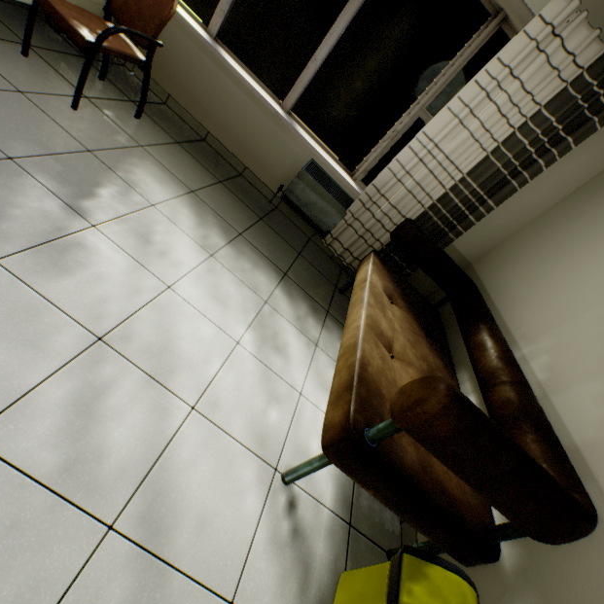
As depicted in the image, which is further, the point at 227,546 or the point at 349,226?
the point at 349,226

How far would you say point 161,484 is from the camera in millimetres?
1160

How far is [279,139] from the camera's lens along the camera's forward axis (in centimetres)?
311

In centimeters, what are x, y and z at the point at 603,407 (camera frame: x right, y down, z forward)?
(139, 49, 143)

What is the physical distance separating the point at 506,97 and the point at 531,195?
0.90m

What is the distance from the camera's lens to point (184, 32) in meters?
2.86

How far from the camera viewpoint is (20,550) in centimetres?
85

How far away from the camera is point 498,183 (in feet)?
9.00

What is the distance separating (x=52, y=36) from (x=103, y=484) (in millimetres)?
3470

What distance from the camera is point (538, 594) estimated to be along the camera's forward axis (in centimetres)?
118

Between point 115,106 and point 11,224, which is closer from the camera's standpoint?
point 11,224

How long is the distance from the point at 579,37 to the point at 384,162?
152cm

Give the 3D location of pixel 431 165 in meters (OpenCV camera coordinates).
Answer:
(1.14, -1.20, 2.75)

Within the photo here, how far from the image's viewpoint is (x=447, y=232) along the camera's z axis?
301cm

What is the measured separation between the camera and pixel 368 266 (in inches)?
101

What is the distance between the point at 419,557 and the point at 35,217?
225 centimetres

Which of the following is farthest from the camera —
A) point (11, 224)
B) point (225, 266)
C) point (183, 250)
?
point (225, 266)

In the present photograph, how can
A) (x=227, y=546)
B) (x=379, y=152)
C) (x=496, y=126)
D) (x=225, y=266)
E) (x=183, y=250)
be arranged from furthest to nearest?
(x=379, y=152) → (x=496, y=126) → (x=225, y=266) → (x=183, y=250) → (x=227, y=546)

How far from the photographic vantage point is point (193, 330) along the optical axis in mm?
1686

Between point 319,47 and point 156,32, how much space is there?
4.48ft

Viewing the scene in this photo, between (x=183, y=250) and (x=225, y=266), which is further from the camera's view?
(x=225, y=266)

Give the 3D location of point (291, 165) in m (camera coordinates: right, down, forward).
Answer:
(-0.11, -1.40, 3.20)

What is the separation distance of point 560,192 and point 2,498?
398 cm
